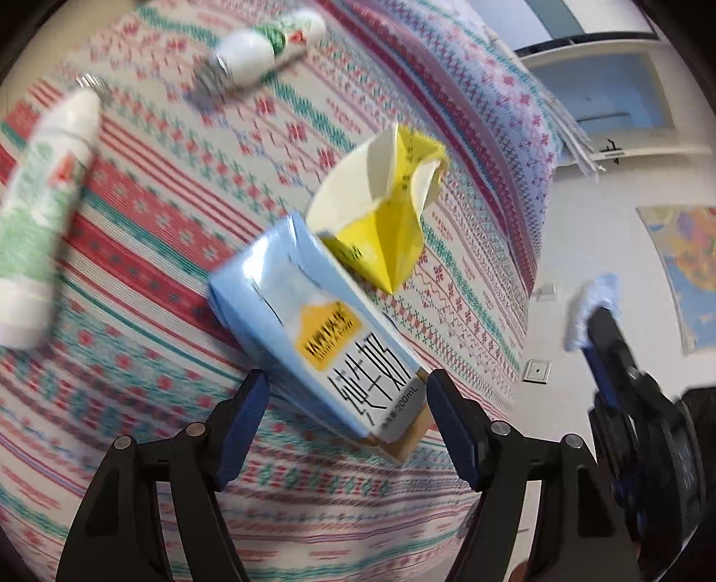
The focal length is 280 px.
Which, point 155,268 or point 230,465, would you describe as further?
point 155,268

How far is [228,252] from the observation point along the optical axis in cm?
12.4

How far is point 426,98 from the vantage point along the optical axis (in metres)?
0.23

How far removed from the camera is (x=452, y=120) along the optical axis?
25.3cm

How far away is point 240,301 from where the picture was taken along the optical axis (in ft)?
0.29

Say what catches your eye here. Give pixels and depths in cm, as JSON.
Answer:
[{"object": "crumpled yellow paper cup", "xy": [381, 202], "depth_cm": 14.7}, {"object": "light blue milk carton", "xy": [309, 331], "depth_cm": 10.0}, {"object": "patterned bedspread", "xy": [157, 224], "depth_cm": 10.0}]

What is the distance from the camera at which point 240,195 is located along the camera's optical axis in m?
0.13

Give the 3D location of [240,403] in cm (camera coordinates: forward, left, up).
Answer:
(8.5, 3.8, -3.5)

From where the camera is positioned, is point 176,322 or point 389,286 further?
point 389,286

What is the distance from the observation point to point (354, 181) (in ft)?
0.56

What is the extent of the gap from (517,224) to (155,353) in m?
0.46

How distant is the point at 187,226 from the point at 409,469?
0.25 m

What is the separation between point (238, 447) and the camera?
0.243ft

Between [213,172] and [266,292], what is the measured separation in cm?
7.9

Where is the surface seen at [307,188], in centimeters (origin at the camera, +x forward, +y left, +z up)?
(15.5, 2.6, 6.9)

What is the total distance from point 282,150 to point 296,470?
19.3 centimetres

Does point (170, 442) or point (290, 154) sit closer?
point (170, 442)

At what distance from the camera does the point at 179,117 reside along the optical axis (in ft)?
0.33
